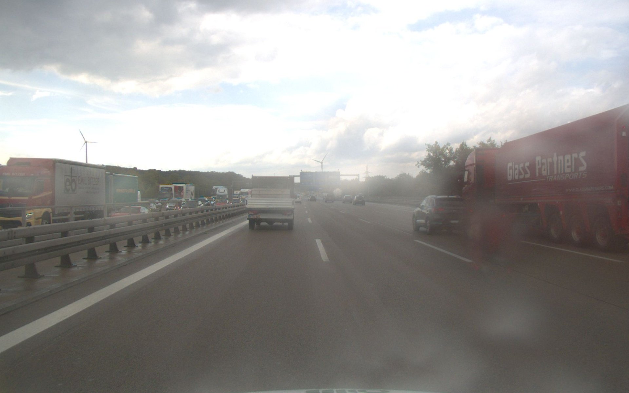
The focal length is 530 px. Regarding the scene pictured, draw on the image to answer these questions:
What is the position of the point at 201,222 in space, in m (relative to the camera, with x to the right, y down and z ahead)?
(-5.55, 1.32, 24.87)

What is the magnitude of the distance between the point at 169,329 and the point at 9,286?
3.67 metres

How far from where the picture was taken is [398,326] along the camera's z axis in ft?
20.2

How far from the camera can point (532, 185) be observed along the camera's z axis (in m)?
19.8

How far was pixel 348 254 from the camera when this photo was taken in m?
13.2

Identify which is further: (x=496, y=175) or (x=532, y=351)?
(x=496, y=175)

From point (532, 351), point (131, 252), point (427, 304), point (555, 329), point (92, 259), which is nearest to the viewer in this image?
point (532, 351)

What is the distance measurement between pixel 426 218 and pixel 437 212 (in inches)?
18.8

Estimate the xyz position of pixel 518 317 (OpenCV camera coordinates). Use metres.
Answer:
(2.51, 1.49, 6.68)

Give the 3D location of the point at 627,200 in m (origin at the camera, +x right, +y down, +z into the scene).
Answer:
(8.15, 0.18, 14.00)

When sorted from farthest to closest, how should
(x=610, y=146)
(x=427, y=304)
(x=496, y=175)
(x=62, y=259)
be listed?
(x=496, y=175) > (x=610, y=146) > (x=62, y=259) > (x=427, y=304)

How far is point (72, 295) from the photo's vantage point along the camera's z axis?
772cm

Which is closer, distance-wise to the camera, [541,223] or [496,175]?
[541,223]

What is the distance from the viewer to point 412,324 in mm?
6251

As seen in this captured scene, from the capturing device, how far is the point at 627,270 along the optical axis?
1097 cm

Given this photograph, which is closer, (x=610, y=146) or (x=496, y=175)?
(x=610, y=146)

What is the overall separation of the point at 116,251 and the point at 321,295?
6.92 m

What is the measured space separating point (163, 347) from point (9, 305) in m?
2.79

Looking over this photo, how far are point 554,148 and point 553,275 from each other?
9.27m

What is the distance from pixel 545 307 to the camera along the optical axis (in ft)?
23.9

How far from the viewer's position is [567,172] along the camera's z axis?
17.3 meters

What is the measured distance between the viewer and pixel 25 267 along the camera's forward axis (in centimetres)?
888

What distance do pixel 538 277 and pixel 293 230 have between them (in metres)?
13.3
